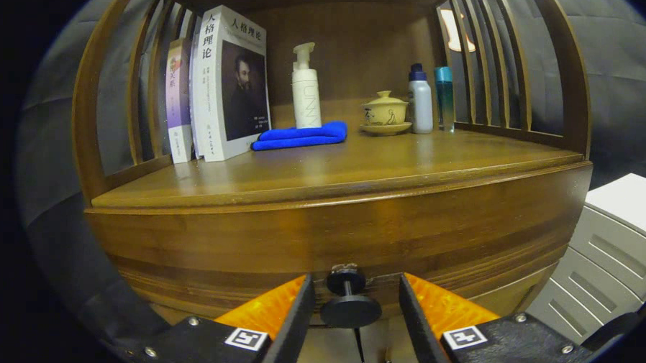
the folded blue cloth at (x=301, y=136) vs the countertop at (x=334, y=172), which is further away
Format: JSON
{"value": "folded blue cloth"}
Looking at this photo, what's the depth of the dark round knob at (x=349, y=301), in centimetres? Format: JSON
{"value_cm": 11.3}
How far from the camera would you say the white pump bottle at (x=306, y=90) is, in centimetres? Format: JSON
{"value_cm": 35.7}
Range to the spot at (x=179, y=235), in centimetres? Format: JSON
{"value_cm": 14.6}
